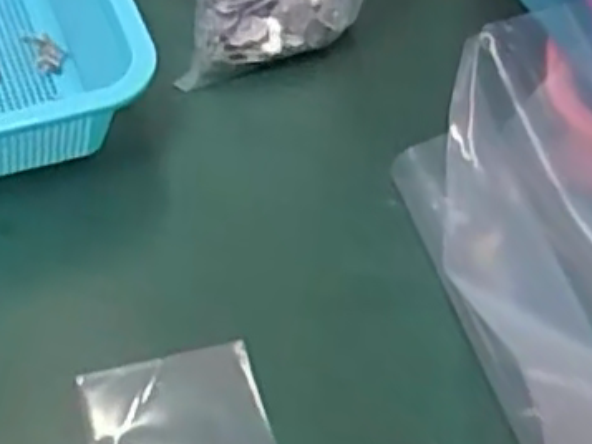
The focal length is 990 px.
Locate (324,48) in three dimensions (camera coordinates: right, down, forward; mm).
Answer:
(17, -106, 604)

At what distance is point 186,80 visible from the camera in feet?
1.894

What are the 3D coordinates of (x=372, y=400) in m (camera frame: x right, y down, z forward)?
(0.035, 0.083, 0.482)

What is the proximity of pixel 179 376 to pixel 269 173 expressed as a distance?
0.424ft

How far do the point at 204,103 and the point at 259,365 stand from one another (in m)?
0.167

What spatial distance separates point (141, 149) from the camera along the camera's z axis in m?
0.541

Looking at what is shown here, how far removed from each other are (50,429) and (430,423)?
173mm

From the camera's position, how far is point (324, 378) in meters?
0.488

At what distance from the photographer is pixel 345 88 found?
589 mm

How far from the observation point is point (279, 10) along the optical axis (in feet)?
1.895

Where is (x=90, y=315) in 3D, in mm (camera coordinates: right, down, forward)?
(-100, 45, 483)

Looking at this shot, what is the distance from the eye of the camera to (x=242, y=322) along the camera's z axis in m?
0.498

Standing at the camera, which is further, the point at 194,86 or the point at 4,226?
the point at 194,86

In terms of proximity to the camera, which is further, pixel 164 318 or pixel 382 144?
pixel 382 144

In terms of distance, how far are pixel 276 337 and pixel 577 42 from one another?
206 mm

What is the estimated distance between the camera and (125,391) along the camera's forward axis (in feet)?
1.513

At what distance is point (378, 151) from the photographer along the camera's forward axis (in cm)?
54.9

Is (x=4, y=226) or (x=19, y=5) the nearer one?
(x=4, y=226)

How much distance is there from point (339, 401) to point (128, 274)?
121mm

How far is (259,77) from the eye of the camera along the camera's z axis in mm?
587

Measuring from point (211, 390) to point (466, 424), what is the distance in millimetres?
118
